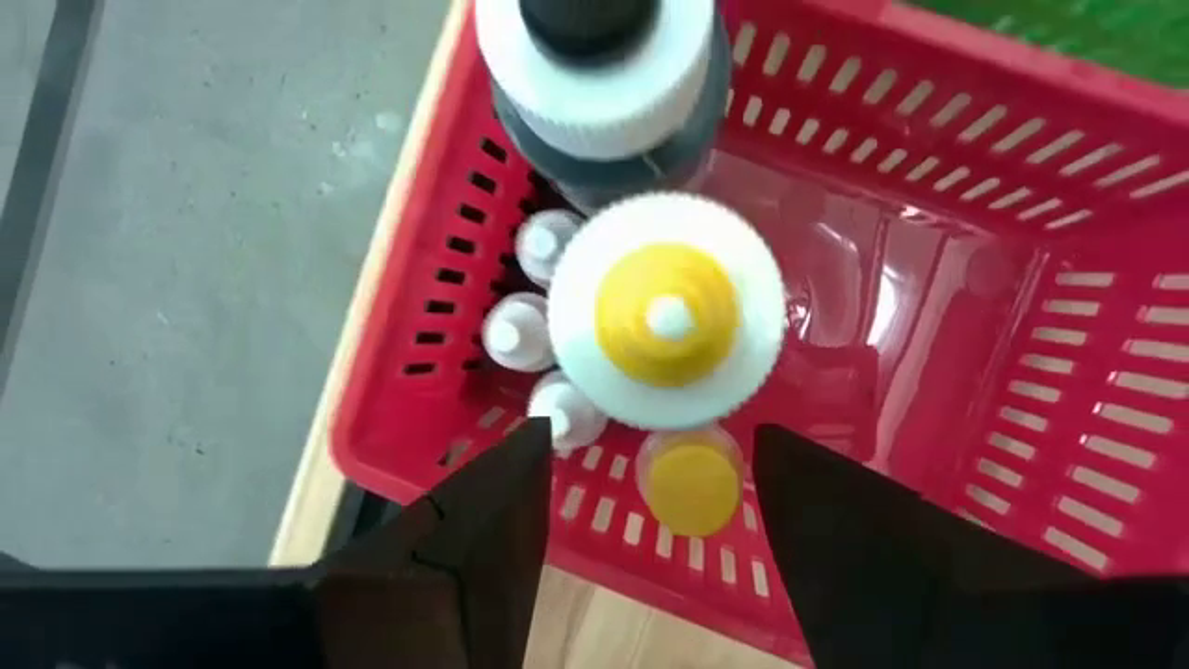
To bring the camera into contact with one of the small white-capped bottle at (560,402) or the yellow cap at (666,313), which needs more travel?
The small white-capped bottle
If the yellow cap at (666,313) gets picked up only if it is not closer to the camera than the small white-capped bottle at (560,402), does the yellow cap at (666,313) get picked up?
No
